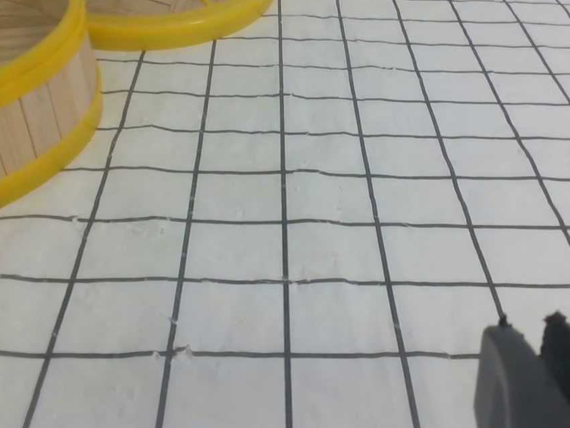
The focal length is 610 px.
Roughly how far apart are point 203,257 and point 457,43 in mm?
288

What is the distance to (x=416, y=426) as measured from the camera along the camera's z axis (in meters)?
0.233

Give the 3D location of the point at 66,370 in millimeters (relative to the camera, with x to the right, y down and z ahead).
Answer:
(-88, 63, 248)

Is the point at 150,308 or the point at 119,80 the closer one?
the point at 150,308

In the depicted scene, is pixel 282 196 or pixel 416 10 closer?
pixel 282 196

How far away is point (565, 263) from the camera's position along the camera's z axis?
300 millimetres

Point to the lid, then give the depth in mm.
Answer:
(184,17), 443 mm

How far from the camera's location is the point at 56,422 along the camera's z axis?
23.1cm

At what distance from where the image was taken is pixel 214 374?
24.8 cm

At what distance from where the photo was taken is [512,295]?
284 mm

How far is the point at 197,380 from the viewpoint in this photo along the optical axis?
0.246m

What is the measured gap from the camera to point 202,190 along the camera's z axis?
1.094 feet

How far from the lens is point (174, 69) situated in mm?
427

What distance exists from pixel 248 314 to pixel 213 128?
0.146m

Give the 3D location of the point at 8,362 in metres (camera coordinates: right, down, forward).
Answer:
(-0.112, 0.060, 0.250)

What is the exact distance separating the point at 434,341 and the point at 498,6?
36.8 centimetres

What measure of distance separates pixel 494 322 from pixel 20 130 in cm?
24.5
